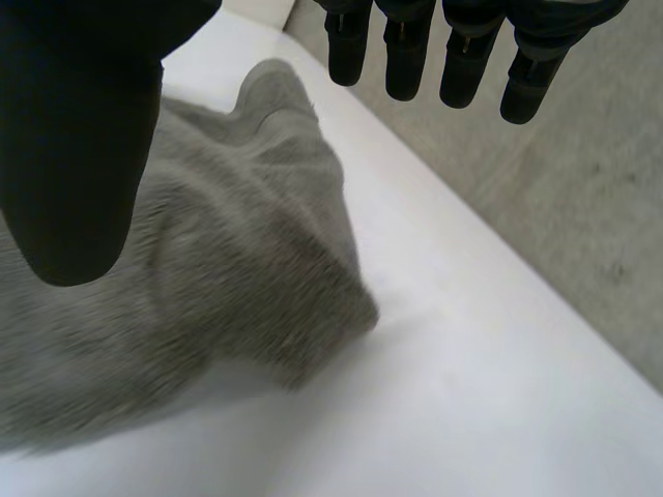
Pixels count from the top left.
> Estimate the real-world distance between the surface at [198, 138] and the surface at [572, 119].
48.3 centimeters
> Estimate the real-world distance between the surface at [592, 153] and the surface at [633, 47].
12.9 centimeters
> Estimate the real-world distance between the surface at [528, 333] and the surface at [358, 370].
24.2 centimeters
